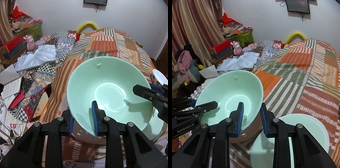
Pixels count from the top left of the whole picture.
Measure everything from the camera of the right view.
please estimate depth for point 237,127
[mm] Tell me briefly.
Answer:
Estimated at 67 mm.
Give an estimate of the distance between point 303,131 and the quilt at pixel 311,72. [mm] Tell me briefly.
Answer:
approx 374 mm
What's the distance between point 230,74 and point 199,66, in mm? Tell me briefly.
Answer:
1202 mm
Range to point 242,96, in mm? Answer in a sentence.
Answer:
The depth is 173 mm.
Estimate the distance between the camera and the quilt at pixel 311,72. [mm] Tell me briefly.
Answer:
Somewhere near 328 mm.
Which is closer to where the photo was taken from, point 227,62 or point 303,131? Answer in a sentence.
Answer:
It's point 303,131.
What's the range from the camera to point 234,108, in mm? Tell me briefly.
Answer:
Close to 165 mm.
which is deeper point 230,74 or point 199,66
Answer in a sentence.
Answer:
I'd go with point 199,66.
